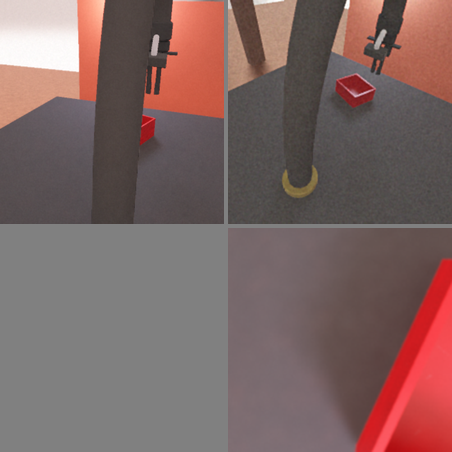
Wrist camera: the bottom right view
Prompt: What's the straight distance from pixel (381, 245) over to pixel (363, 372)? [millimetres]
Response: about 66 mm

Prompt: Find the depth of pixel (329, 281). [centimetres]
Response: about 23.3 cm

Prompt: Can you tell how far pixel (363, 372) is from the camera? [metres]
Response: about 0.240 m

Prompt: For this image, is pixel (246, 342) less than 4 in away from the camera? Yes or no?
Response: no

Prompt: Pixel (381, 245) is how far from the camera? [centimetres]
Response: about 22.7 cm

